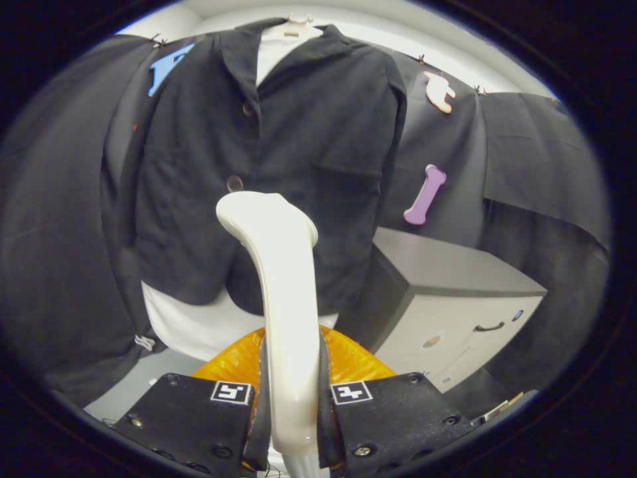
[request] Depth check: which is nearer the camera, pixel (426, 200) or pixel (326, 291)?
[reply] Pixel (326, 291).
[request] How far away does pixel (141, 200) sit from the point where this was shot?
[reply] 23.9 centimetres.
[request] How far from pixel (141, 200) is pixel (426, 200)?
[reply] 95.1 centimetres.
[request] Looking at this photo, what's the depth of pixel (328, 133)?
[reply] 25.4 centimetres.
